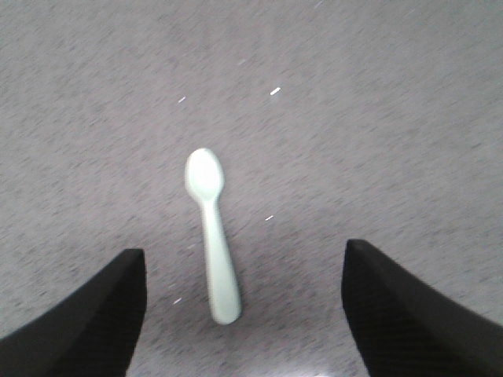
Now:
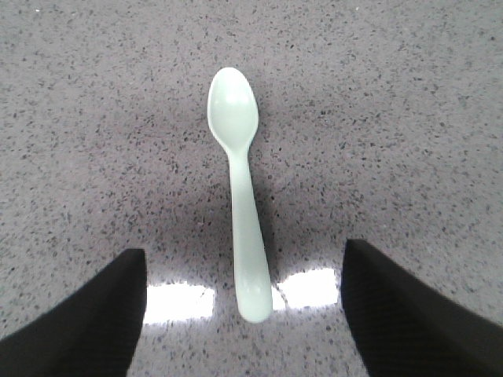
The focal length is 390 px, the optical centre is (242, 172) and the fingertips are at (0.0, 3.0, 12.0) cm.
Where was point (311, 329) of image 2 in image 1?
[270, 327]
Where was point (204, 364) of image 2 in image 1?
[190, 359]
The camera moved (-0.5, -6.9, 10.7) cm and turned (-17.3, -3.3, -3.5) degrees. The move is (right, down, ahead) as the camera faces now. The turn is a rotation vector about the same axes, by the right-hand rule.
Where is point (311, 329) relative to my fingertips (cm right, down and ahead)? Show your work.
In image 1: (270, 327)
Lens distortion: small
With the camera's turn undone = (270, 327) rotated by (17.3, 3.3, 3.5) degrees = (285, 204)
Shift in y = 204 - 329 = -125 px
Pixels from centre = 204 - 172 = 32 px
Depth = (focal length · move down - pixels from centre · move ahead) / shift = (390 · (-6.9) - 32 · 10.7) / (-125) = (-2691 - 342.4) / (-125) = -3033.4 / (-125) = 24.3 cm
Right of the camera = (x - centre x) · depth / focal length = (311 - 242) · 24.3 / 390 = 4.3 cm
Down from the camera = (y - centre y) · depth / focal length = (329 - 172) · 24.3 / 390 = 9.8 cm
From the fingertips = (right, down, depth) - fingertips = (4.3, 9.8, 24.3) - (0.0, 3.0, 12.0) = (4.3, 6.8, 12.3) cm
Between the fingers? no
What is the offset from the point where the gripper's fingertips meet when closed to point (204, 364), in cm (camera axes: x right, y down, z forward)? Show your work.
In image 1: (190, 359)
Lens distortion: small
With the camera's turn undone = (190, 359) rotated by (17.3, 3.3, 3.5) degrees = (210, 226)
Shift in y = 226 - 364 = -138 px
Pixels from centre = 226 - 172 = 54 px
Depth = (focal length · move down - pixels from centre · move ahead) / shift = (390 · (-6.9) - 54 · 10.7) / (-138) = (-2691 - 577.8) / (-138) = -3268.8 / (-138) = 23.7 cm
Right of the camera ≈ -2.3 cm
Down from the camera ≈ 11.5 cm
From the fingertips = (right, down, depth) - fingertips = (-2.3, 11.5, 23.7) - (0.0, 3.0, 12.0) = (-2.3, 8.5, 11.7) cm
Between the fingers? no
